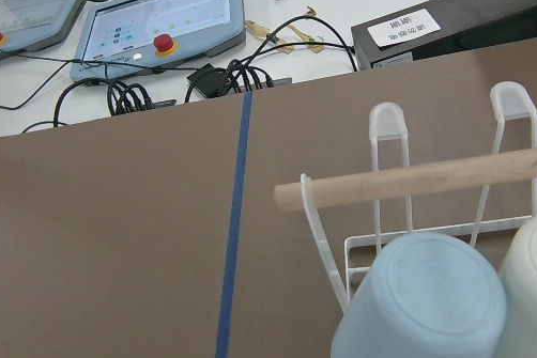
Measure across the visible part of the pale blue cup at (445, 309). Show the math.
Physical size ~ 6.8 cm
Edges: (348, 309), (506, 309)
Size in the image = 506 - 348 = 158 px
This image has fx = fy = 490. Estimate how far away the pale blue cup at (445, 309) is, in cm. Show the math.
Depth = focal length * physical size / size in the image = 490 * 6.8 / 158 = 21.1 cm
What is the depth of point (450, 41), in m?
0.603
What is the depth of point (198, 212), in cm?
46.3
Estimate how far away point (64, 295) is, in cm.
43.6
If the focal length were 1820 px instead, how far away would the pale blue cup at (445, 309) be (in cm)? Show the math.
Depth = focal length * physical size / size in the image = 1820 * 6.8 / 158 = 78.3 cm
